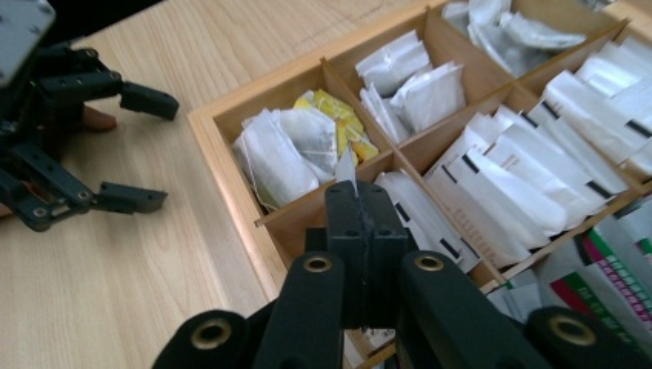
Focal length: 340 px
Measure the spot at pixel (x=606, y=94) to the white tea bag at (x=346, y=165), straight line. 5.2 in
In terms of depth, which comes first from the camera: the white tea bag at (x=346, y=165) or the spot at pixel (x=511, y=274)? the spot at pixel (x=511, y=274)
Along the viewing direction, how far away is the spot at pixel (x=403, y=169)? 5.9 in
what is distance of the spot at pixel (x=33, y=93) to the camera 8.1 in
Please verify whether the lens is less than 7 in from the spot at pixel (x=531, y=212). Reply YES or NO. YES
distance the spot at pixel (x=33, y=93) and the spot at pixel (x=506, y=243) 10.8 in
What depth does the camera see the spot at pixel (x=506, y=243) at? 5.0 in
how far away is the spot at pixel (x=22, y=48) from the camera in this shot 6.5 in
